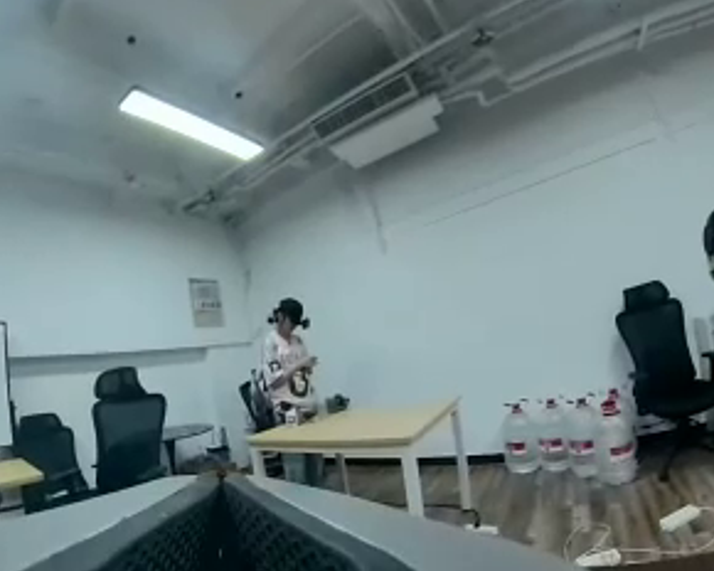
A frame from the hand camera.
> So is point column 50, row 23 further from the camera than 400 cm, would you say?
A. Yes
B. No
B.
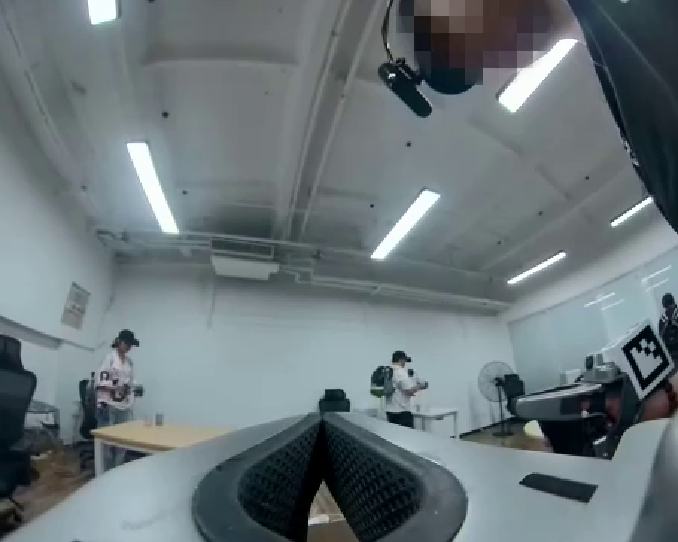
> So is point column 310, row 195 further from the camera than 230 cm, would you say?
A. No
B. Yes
B.
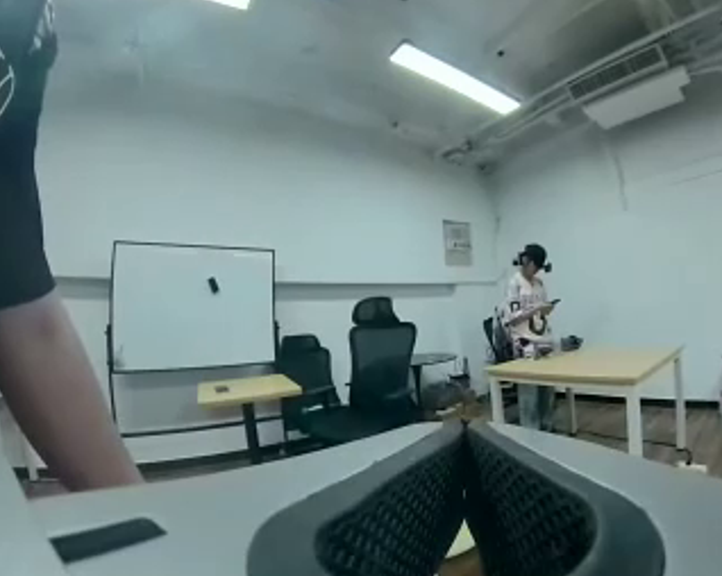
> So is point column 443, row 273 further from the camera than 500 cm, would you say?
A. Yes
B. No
B.
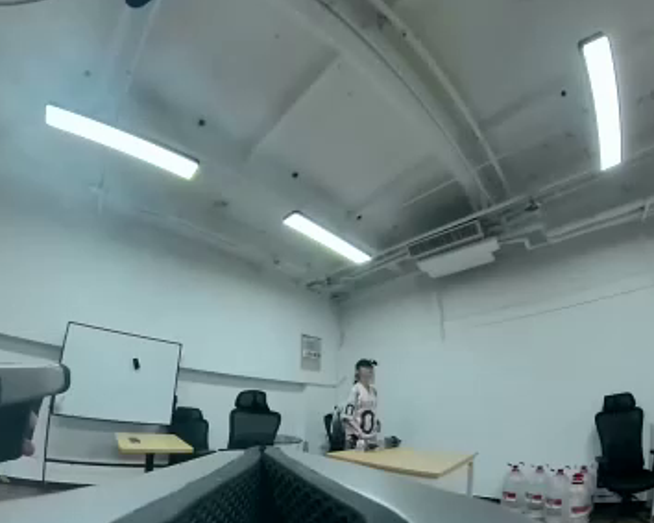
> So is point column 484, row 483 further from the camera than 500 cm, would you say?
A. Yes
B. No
B.
